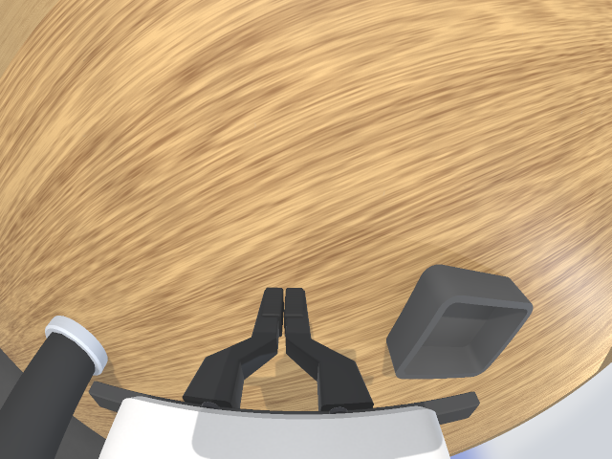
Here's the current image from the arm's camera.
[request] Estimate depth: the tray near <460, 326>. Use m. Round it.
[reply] 0.24
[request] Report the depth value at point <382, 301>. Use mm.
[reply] 226
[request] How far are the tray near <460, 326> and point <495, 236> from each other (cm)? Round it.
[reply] 10
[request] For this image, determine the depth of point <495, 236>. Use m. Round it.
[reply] 0.20
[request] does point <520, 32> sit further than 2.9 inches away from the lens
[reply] Yes.
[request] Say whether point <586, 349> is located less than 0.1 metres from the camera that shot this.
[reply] No.
